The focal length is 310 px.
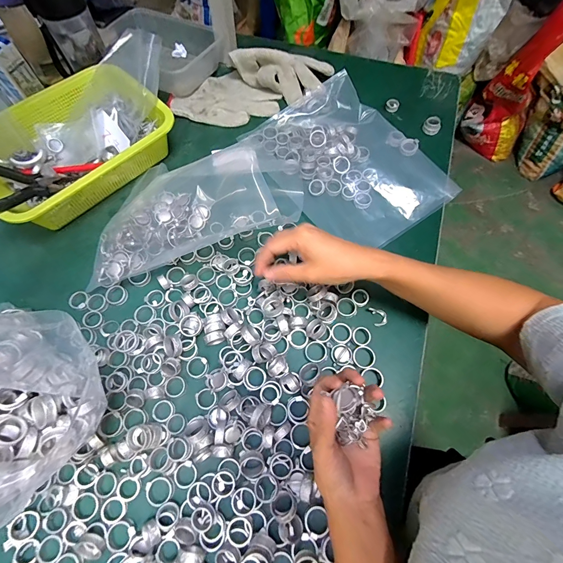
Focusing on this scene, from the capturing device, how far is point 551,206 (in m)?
1.450

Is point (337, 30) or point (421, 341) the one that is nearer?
point (421, 341)

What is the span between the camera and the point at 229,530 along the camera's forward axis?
32.1cm

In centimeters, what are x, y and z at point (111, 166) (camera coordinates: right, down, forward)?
(-25.0, -16.9, 46.1)

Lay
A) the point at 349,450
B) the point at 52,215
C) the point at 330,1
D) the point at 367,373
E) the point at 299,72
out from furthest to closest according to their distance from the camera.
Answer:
the point at 330,1 → the point at 299,72 → the point at 52,215 → the point at 367,373 → the point at 349,450

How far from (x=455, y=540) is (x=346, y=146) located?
1.610 ft

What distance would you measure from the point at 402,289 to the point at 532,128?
1.632m

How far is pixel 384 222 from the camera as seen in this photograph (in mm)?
470

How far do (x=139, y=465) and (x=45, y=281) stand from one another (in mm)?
276

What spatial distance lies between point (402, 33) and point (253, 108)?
110.1 cm

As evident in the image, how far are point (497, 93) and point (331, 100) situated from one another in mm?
1181

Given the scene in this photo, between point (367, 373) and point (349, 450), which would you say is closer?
point (349, 450)

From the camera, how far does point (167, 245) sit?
0.445 m

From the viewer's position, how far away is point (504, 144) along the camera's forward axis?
1.487 metres

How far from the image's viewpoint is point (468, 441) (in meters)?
1.056

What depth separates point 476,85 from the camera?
4.594ft

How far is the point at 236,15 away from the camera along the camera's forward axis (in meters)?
1.727

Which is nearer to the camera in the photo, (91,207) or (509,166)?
(91,207)

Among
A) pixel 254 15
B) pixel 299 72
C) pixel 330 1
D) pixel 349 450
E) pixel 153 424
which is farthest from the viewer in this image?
pixel 254 15

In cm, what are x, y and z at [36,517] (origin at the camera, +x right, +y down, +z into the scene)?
(-25.8, 24.8, 33.0)

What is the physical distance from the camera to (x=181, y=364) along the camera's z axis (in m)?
0.388

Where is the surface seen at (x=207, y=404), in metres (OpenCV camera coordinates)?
(-0.088, 0.146, 0.373)

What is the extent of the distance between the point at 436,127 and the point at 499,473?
0.524m
